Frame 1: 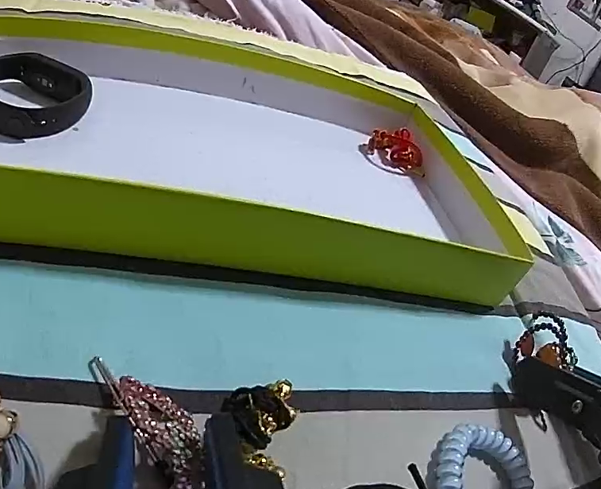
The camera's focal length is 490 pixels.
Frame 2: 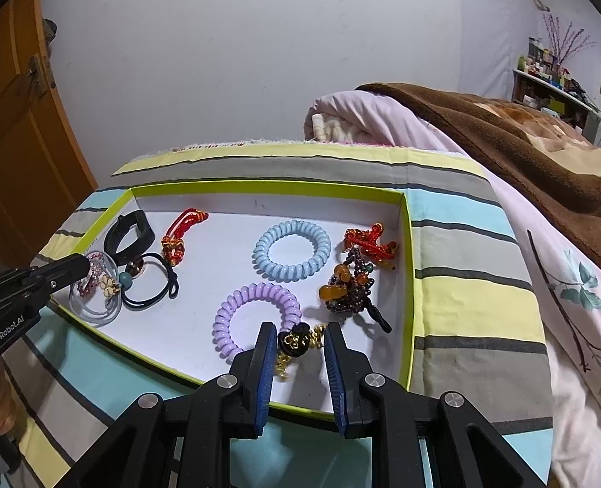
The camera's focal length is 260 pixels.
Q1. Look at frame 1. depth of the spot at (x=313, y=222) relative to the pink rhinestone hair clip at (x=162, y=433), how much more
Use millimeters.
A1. around 47 millimeters

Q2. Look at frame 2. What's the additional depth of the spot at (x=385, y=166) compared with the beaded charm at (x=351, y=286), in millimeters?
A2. around 130 millimeters

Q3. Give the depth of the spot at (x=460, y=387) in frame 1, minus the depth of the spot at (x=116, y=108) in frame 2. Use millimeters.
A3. -672 millimeters

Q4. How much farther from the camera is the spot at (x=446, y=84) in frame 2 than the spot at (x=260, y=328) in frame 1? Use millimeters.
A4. 1037 millimeters

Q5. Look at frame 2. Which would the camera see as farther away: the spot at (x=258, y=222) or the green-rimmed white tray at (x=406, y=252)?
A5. the spot at (x=258, y=222)

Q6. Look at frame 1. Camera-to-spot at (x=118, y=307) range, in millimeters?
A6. around 145 millimeters

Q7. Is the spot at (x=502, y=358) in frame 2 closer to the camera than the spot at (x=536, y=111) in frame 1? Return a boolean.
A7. true

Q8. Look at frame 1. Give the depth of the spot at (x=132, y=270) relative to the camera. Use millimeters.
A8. around 158 millimeters

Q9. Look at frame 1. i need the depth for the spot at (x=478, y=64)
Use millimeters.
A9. around 908 millimeters

